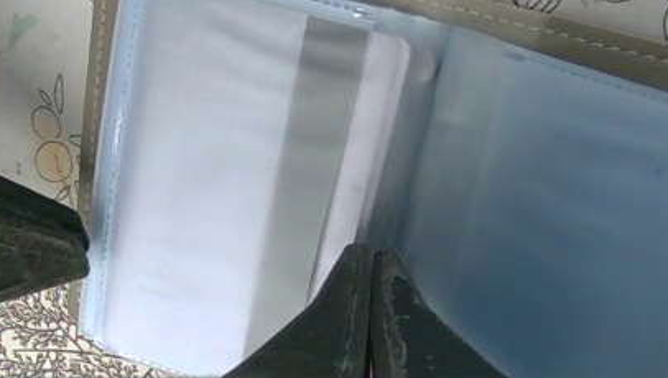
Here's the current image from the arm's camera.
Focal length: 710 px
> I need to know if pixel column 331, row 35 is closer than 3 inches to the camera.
no
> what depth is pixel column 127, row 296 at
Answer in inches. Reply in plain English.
Roughly 6.8 inches from the viewpoint.
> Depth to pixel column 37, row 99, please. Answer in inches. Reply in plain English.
About 7.4 inches from the camera.
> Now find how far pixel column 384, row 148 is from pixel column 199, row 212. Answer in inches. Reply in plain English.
1.8 inches or so.
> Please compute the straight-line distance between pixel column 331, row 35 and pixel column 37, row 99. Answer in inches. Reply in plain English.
Approximately 3.6 inches.
